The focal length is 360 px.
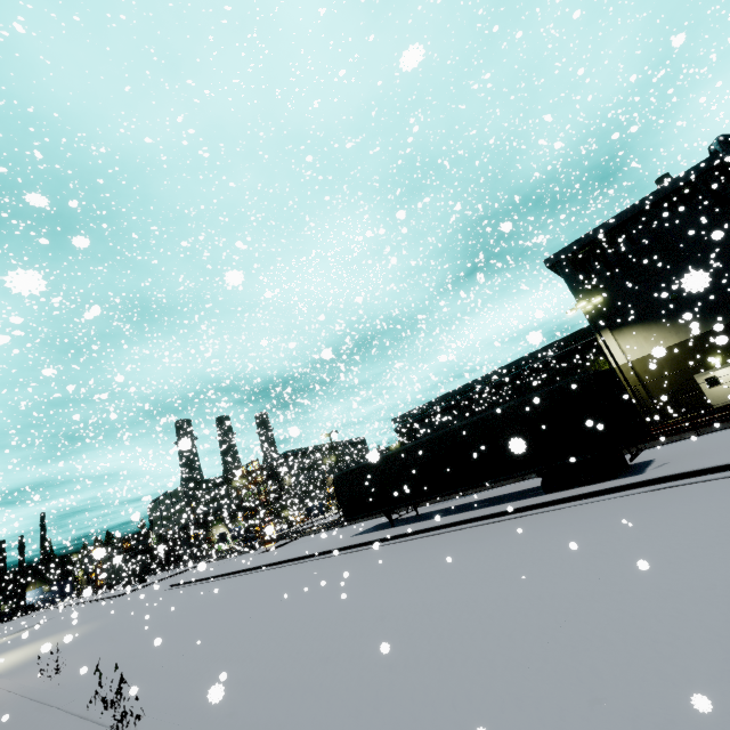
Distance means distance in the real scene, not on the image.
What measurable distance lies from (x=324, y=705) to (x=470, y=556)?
20.0 feet

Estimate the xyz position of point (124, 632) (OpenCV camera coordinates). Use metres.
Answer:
(-10.98, 12.23, 16.69)

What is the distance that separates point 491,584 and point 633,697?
4270 millimetres

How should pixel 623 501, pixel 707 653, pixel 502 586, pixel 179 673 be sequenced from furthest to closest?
pixel 623 501 > pixel 179 673 > pixel 502 586 > pixel 707 653

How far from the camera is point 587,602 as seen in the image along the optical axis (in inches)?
216

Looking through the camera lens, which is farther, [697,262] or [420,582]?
[697,262]

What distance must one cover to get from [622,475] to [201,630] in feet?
50.0

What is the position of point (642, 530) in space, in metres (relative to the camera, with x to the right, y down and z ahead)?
(5.81, 3.47, 7.64)

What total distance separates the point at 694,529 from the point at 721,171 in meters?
31.0

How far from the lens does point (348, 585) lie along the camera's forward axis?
11414mm

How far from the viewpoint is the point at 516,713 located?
12.4ft

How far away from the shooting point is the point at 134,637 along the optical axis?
1488cm

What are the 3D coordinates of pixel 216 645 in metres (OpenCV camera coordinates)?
(-4.02, 7.56, 9.85)

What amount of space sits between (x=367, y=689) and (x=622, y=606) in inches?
148

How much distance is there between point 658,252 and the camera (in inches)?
1090

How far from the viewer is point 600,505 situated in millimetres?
10750

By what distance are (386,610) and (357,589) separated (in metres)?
2.91

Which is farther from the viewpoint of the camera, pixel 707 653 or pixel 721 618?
pixel 721 618

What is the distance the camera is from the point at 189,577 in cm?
3141

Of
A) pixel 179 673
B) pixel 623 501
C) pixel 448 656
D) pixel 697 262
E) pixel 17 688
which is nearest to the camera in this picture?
pixel 448 656

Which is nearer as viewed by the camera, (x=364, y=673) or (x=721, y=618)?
(x=721, y=618)

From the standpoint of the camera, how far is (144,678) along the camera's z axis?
909cm

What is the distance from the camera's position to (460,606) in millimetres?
6953
